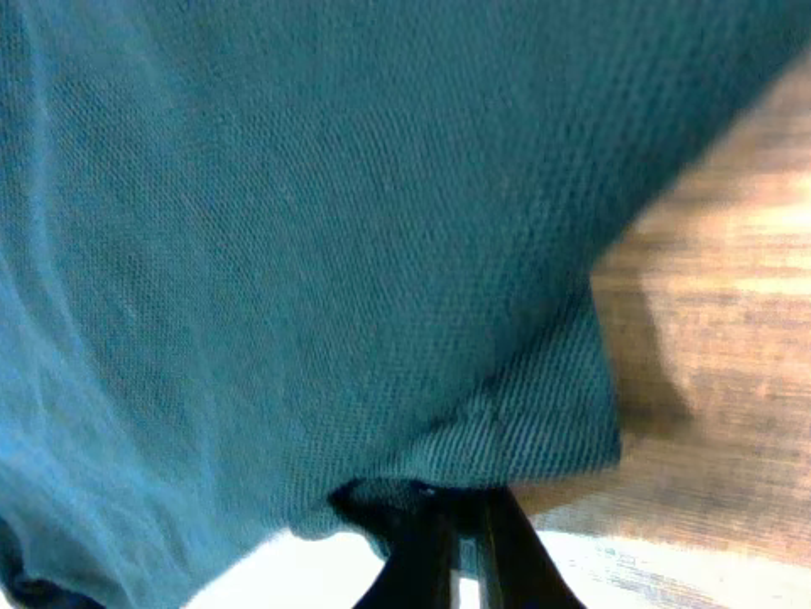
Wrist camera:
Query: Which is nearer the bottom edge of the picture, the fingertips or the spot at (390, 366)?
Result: the fingertips
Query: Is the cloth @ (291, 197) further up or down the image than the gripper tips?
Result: up
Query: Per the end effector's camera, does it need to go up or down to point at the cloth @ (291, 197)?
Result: up
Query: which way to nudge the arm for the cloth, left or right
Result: left
